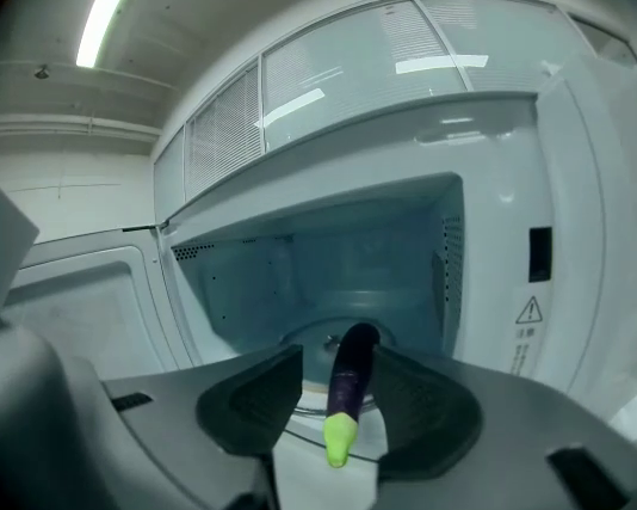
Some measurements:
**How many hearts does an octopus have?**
Three hearts

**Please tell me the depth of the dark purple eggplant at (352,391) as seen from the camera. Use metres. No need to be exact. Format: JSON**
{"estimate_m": 0.12}

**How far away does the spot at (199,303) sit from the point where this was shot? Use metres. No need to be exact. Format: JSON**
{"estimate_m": 0.22}

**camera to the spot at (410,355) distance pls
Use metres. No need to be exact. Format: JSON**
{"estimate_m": 0.07}

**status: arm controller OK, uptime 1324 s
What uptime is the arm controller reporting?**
The arm controller reports an uptime of 1324 s.

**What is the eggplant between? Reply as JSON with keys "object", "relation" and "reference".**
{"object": "eggplant", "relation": "between", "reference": "gripper finger pads"}

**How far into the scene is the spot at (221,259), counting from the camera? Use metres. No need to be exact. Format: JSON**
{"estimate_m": 0.26}

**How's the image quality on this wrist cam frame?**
It's a bit soft with strong fisheye distortion and a cool blue-green tint, but the main objects are still readable.

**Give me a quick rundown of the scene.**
A gripper with dark finger pads is in front of an open white microwave, with a purple eggplant with a green end between the pads. The microwave door is swung open to the left. Behind it are windows or glass panels with blinds, and a ceiling light is on at the upper left.

